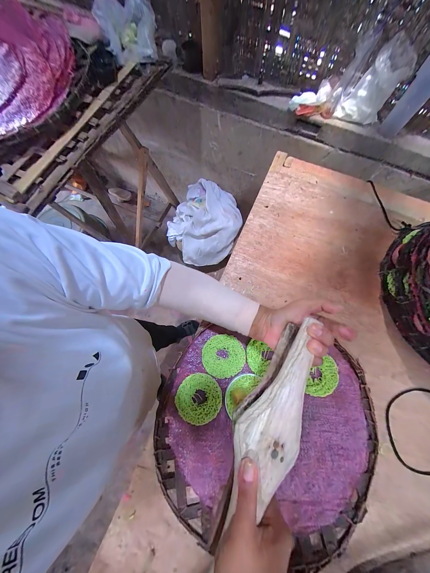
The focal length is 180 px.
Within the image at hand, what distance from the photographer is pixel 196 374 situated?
34.3 cm

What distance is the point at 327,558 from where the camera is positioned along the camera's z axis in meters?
0.27

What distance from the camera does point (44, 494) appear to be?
162mm

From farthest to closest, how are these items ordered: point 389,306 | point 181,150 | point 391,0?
point 181,150
point 391,0
point 389,306

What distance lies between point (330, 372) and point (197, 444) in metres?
0.27

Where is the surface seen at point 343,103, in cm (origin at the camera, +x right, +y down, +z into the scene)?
(43.8, -62.4, 62.1)

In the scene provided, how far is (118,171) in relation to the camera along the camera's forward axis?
1.53m

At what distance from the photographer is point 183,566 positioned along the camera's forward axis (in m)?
0.28

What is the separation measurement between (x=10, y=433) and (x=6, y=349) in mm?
70

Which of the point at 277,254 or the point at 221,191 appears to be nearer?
the point at 277,254

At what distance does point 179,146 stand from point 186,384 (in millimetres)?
1284

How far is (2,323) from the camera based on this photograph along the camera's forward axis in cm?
14.7

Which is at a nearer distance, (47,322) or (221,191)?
(47,322)

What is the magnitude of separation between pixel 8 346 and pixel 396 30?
1.04m

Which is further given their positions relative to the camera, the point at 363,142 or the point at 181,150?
the point at 181,150

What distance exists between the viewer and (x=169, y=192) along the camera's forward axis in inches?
47.29

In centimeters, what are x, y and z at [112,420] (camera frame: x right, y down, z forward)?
(-13.2, 17.2, 23.5)

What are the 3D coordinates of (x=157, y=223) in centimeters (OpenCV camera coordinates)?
(-40.3, -44.7, 128.9)

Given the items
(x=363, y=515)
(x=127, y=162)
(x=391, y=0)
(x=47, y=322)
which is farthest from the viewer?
(x=127, y=162)

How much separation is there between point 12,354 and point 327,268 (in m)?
0.50

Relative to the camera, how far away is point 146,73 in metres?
0.53

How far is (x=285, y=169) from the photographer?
1.571 ft

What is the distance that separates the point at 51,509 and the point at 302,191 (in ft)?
2.10
